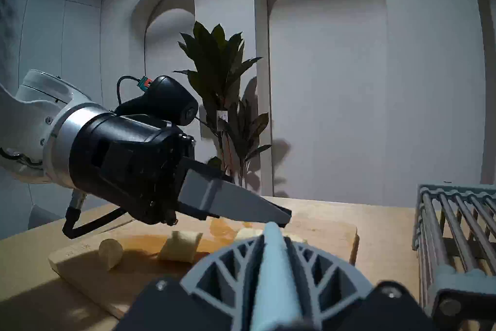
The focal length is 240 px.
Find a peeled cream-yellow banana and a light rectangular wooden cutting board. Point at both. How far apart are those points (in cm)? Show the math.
Peeled cream-yellow banana: pixel (179, 246), depth: about 25.7 cm
Light rectangular wooden cutting board: pixel (80, 268), depth: about 24.2 cm
Gap across the image: about 12.6 cm
Depth gap = 25.7 - 24.2 = 1.5 cm
Distance = sqrt(gap across the image^2 + depth gap^2) = sqrt(12.6^2 + 1.5^2) = 12.7 cm
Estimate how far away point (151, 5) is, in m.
1.896
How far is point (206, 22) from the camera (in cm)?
157.3
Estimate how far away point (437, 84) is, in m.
1.126
